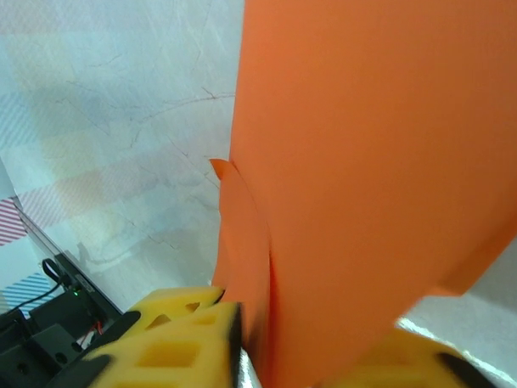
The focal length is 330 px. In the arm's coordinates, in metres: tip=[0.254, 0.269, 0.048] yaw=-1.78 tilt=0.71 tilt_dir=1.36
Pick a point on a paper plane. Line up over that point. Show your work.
Paper plane: at (373, 158)
Where the gripper would land: (273, 318)
Offset right in the picture ≈ 0.011 m
Offset up in the picture ≈ 0.042 m
Picture right, in the arm's axes = (cos(yaw), sin(yaw)) = (cos(-1.78), sin(-1.78)) = (-0.208, -0.978)
Picture up, in the arm's axes = (-sin(yaw), cos(yaw)) = (0.978, -0.208)
Move = offset right × picture right + offset up × picture up = 0.011 × (-0.208, -0.978) + 0.042 × (0.978, -0.208) = (0.039, -0.019) m
Target = tip + move = (0.254, 0.269) + (0.039, -0.019) = (0.293, 0.250) m
Length of the move = √(0.039² + (-0.019)²) = 0.043 m
Already lined up (within 0.02 m)? 0.043 ≥ 0.02, so no
